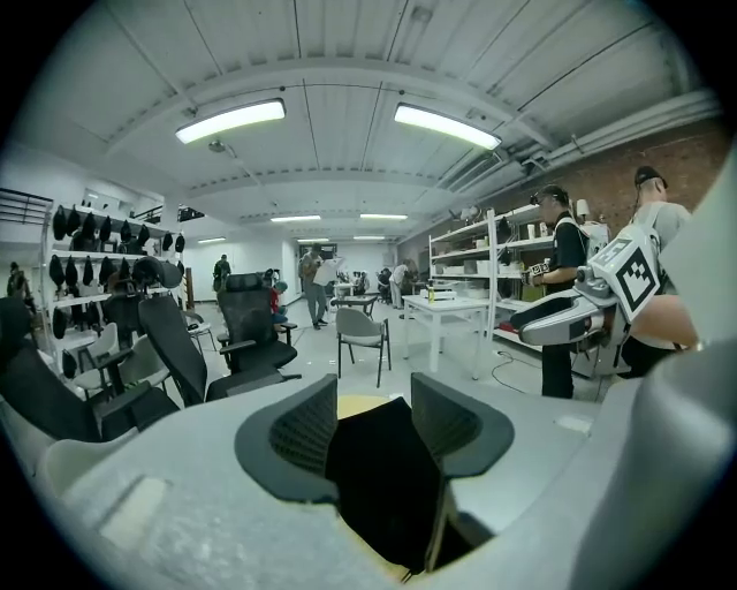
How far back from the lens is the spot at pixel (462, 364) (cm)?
181 cm.
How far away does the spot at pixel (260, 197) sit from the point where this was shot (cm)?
315 cm.
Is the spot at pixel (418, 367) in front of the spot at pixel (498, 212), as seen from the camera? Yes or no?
Yes.
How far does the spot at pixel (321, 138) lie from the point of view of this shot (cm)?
184 cm.
